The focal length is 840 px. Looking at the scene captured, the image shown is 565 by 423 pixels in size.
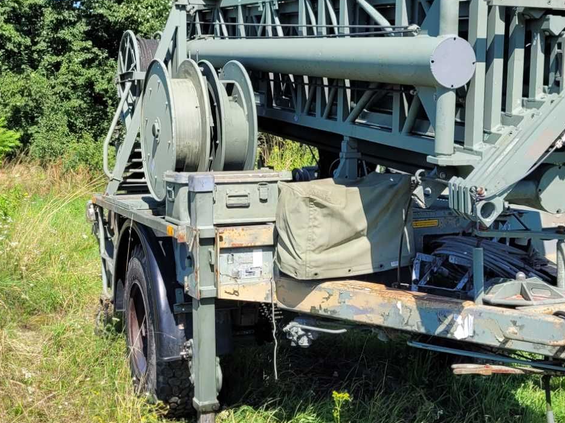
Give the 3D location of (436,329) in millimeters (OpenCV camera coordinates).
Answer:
(715, 541, 3975)

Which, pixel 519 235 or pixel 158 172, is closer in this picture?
pixel 519 235

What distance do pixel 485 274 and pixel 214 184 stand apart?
154 centimetres

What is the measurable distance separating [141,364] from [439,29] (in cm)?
350

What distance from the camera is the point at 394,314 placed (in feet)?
13.6

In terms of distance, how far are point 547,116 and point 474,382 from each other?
2.96 m

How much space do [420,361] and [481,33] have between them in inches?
129

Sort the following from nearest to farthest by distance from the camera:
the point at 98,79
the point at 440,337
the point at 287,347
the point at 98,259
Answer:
the point at 440,337, the point at 287,347, the point at 98,259, the point at 98,79

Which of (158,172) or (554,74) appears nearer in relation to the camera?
(554,74)

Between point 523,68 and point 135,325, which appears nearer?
point 523,68

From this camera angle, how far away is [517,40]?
3.72 m

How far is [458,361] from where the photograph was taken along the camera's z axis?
6.48 metres

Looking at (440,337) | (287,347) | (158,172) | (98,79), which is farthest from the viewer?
(98,79)

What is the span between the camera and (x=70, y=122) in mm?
22080

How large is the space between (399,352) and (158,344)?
209cm

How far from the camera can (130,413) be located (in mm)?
5469

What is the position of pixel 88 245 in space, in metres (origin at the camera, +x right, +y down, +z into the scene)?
(-2.46, 0.42, 10.80)

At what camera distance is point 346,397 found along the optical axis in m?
5.17

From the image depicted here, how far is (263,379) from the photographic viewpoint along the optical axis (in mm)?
6296

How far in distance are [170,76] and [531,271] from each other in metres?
3.38

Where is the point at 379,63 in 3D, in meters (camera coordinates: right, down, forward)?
(0.47, -0.71, 4.00)

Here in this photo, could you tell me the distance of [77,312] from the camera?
8.16m

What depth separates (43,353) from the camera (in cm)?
674
